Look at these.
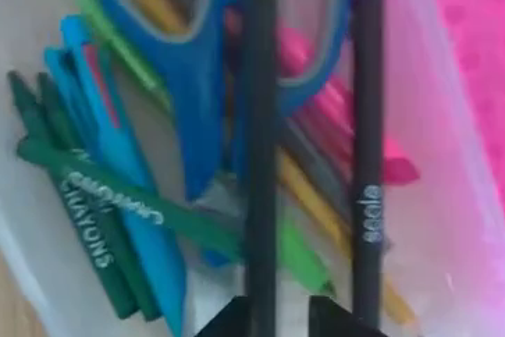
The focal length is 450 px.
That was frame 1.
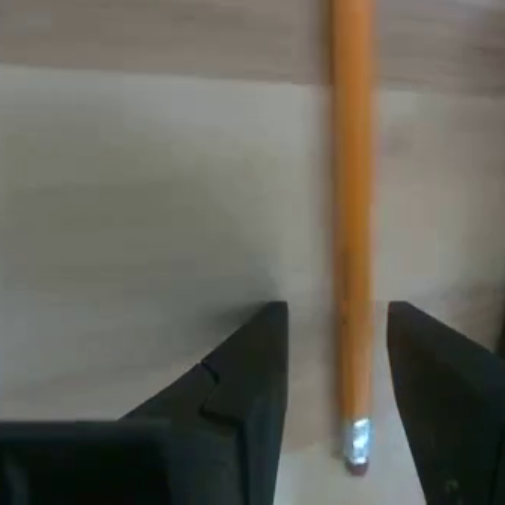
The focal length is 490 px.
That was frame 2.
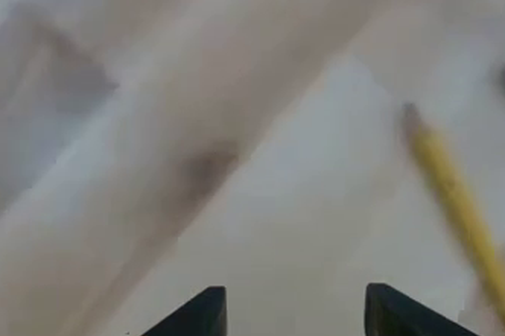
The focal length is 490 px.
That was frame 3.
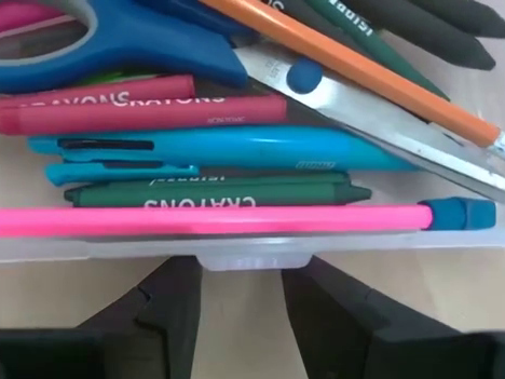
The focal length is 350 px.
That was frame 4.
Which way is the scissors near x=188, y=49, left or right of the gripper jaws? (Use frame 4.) left
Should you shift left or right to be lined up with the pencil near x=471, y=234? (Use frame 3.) right
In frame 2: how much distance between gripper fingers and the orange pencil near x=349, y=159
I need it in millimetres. 36
